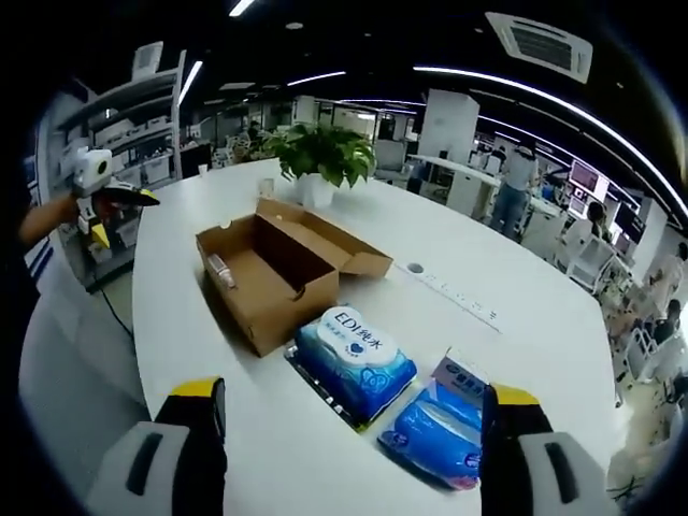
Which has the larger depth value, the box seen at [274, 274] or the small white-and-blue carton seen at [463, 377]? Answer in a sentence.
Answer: Ranking the box seen at [274, 274] and the small white-and-blue carton seen at [463, 377] by depth, the farther comes out as the box.
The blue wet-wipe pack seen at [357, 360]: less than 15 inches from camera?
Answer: yes
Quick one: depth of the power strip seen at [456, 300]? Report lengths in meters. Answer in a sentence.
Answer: The power strip seen at [456, 300] lies at roughly 0.448 meters from the camera.
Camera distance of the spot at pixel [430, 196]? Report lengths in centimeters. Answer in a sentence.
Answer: The distance between the lens and the spot at pixel [430, 196] is 373.0 centimeters.
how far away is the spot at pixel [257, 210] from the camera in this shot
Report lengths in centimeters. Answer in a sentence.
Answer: The distance between the lens and the spot at pixel [257, 210] is 48.2 centimeters.
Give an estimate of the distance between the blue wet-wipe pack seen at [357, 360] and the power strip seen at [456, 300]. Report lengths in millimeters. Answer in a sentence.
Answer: Between the blue wet-wipe pack seen at [357, 360] and the power strip seen at [456, 300], the distance is 302 millimeters.
